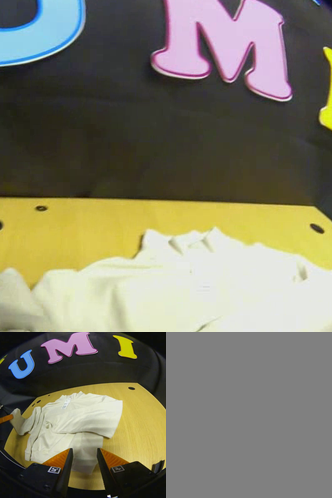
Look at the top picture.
> Please determine how far apart pixel column 61, row 200 and pixel column 14, row 145 are. Use millimetres. Reply in plain English.
Somewhere around 184mm.
> Please determine how far apart pixel column 189, row 86 and pixel column 182, row 268 are. Use millimetres. Reply in plain English.
Somewhere around 361mm.
> Please determine how far apart pixel column 97, row 101 and pixel column 41, row 105 are. Use millimetres. Reply in plain English.
Somewhere around 101mm.
> Please report how much more distance separates the camera from pixel column 61, row 200 than from pixel column 182, row 268. Use millimetres. Reply in plain English.
163mm behind.
> Please tell me the depth of pixel column 97, row 101 as seen from the camera. Use millimetres. Reply in plain English.
463mm or so.
> Of the two, pixel column 41, row 105 and pixel column 189, row 86, which is closest to the camera? Reply in plain English.
Pixel column 41, row 105 is closer.
